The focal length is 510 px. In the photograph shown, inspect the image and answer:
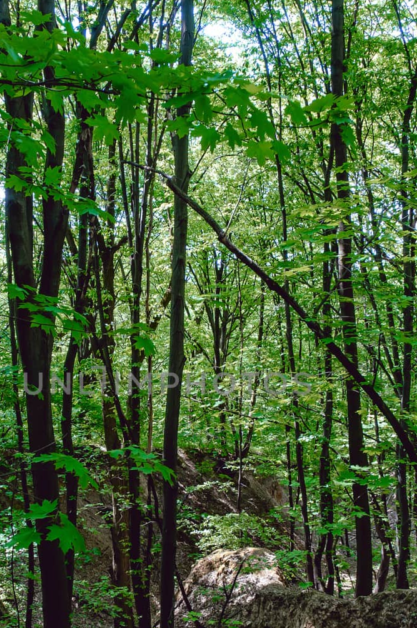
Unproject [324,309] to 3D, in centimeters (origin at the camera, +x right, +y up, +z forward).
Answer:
(187, 2, 865)

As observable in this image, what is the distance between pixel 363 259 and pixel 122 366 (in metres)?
5.38

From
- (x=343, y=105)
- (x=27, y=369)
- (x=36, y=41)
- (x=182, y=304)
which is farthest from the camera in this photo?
(x=182, y=304)

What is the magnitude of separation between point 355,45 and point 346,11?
56.5 inches

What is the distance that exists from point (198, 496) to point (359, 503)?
7.53 m

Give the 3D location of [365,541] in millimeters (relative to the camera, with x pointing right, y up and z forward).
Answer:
(2143, -3119, 6892)

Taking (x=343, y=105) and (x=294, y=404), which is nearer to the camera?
(x=343, y=105)

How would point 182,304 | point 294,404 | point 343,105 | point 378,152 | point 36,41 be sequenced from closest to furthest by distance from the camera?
point 36,41, point 343,105, point 182,304, point 294,404, point 378,152

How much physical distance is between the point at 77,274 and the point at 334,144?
4004mm

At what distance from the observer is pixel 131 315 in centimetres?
903

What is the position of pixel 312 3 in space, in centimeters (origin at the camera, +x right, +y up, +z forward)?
(178, 540, 1009)

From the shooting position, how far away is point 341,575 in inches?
471

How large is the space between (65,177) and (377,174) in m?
5.33

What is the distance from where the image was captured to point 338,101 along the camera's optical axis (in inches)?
117

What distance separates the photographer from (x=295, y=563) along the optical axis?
780cm

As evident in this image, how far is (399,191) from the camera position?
5.13 metres

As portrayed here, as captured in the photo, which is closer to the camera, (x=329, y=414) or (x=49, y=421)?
(x=49, y=421)

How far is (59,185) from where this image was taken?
3750 mm

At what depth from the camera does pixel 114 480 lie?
9.41 meters

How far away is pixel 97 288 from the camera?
7.37m

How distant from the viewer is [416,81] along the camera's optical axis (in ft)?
26.0

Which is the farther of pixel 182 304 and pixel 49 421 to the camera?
pixel 182 304

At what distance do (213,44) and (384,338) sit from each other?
7.75 m
